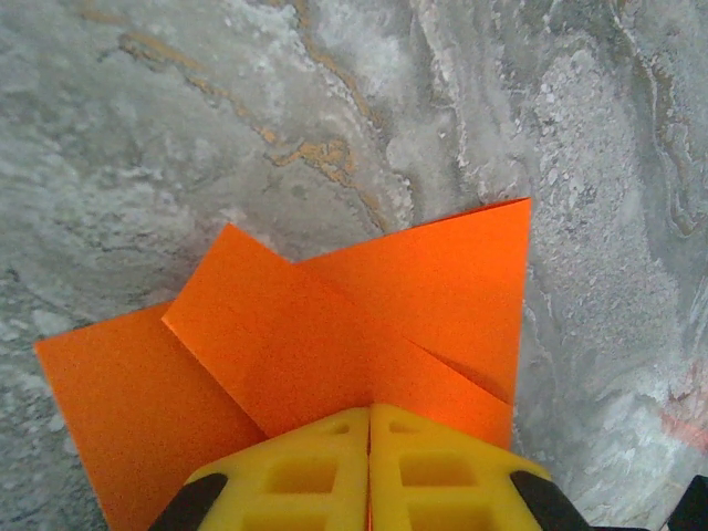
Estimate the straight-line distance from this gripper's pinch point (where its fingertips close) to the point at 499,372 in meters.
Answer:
0.041

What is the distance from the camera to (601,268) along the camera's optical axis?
13.7 centimetres

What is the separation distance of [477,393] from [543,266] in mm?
39

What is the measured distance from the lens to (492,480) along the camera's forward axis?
6.0 centimetres

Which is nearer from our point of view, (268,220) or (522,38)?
(268,220)

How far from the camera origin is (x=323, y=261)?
0.075 metres

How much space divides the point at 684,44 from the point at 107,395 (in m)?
0.173

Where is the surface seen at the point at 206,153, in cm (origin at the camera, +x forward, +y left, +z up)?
(6.0, 2.1, 1.6)

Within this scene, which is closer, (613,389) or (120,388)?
(120,388)

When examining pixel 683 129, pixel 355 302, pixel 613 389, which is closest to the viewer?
pixel 355 302

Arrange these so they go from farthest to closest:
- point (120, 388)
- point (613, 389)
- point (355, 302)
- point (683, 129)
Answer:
1. point (613, 389)
2. point (683, 129)
3. point (355, 302)
4. point (120, 388)

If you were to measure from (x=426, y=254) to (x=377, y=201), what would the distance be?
1.6 cm

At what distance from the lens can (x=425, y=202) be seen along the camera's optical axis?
8.6 cm

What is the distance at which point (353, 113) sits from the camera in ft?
0.236

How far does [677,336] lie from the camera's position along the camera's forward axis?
7.87 inches

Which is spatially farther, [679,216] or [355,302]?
[679,216]

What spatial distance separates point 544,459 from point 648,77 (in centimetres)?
12.6

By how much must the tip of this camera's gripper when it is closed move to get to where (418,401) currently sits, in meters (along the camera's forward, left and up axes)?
(0.003, -0.012, 0.005)

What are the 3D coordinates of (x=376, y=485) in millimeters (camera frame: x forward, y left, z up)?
(60, -2, -30)

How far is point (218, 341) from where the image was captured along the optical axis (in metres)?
0.067

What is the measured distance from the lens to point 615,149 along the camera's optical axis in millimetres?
124

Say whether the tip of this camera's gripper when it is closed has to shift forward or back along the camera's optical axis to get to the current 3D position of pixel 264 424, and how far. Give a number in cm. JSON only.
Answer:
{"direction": "back", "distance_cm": 1.7}

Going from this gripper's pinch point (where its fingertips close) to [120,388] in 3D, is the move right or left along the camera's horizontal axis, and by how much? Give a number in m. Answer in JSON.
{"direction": "left", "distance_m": 0.035}

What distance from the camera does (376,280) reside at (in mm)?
83

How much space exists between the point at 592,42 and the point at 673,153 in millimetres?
67

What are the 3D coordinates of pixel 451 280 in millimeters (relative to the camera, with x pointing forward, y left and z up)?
(93, -20, -3)

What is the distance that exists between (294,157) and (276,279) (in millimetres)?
20
